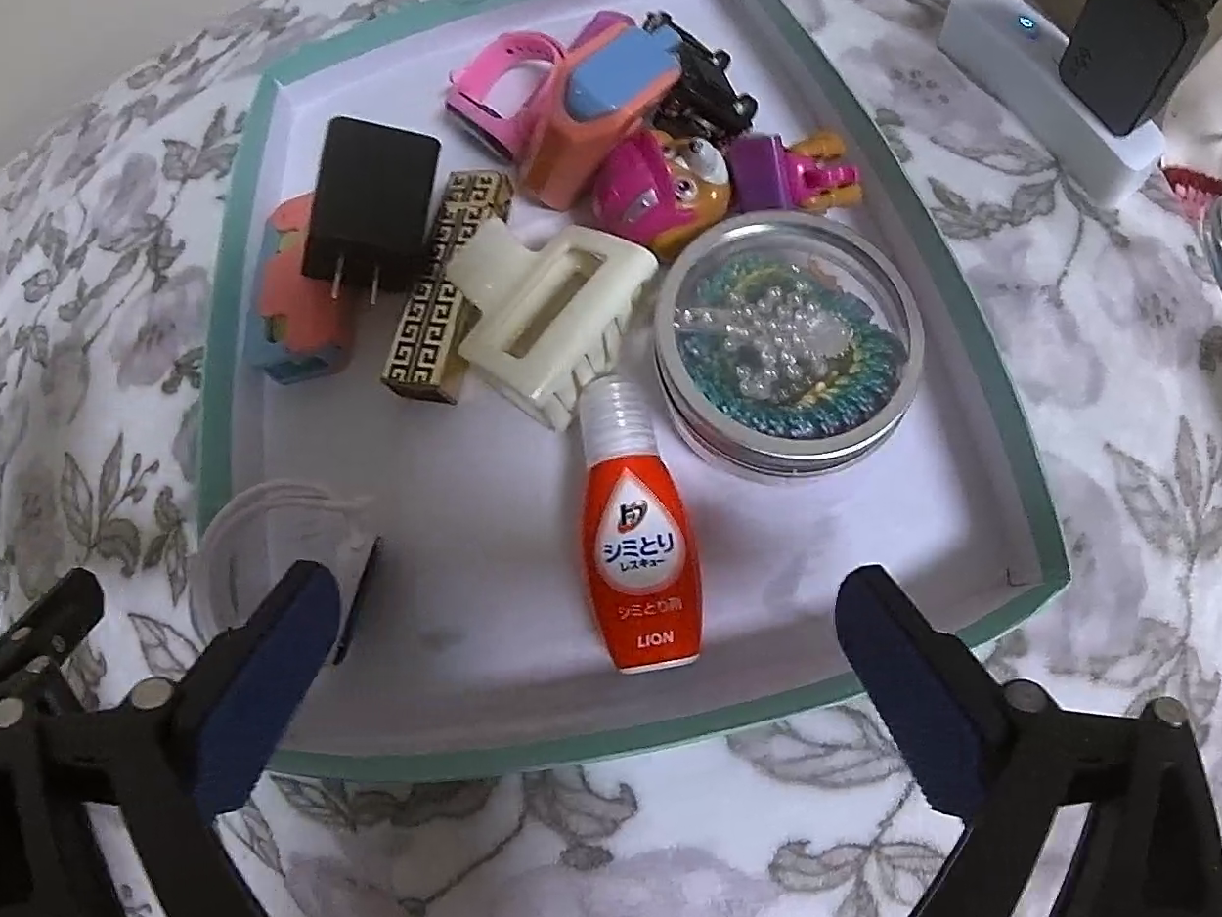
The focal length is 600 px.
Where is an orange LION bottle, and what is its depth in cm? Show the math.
Location: (643, 544)
Edge pixels: (580, 530), (687, 514)
Apparent size = √((687 − 580)² + (530 − 514)²) = 108 px
Real size ≈ 2.6 cm
Depth = focal length × real size ÷ apparent size = 600 × 2.6 ÷ 108 = 14.4 cm
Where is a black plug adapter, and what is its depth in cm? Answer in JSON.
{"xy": [368, 211], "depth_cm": 17.2}
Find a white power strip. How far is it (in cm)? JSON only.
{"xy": [1052, 94], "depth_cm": 16.5}
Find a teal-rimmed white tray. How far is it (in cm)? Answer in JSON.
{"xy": [938, 255], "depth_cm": 14.6}
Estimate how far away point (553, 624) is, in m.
0.152
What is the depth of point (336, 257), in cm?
17.2
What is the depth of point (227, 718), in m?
0.063
